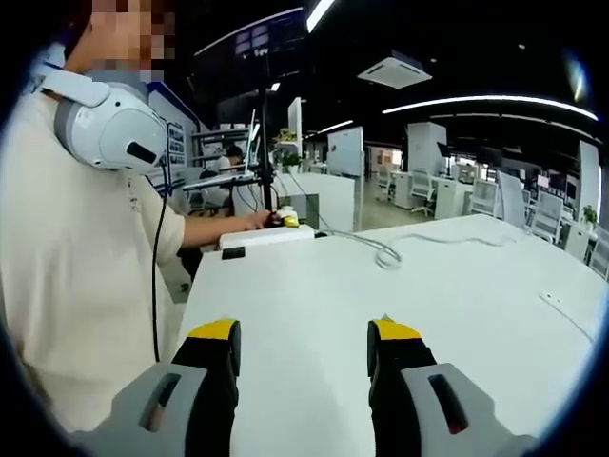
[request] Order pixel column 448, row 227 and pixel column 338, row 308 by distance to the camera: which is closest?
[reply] pixel column 338, row 308
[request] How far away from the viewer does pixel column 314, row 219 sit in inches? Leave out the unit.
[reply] 82.5
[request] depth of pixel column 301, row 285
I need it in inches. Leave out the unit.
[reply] 11.6
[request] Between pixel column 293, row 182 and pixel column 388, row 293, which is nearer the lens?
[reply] pixel column 388, row 293
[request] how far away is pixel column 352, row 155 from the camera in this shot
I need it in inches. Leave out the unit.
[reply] 88.8
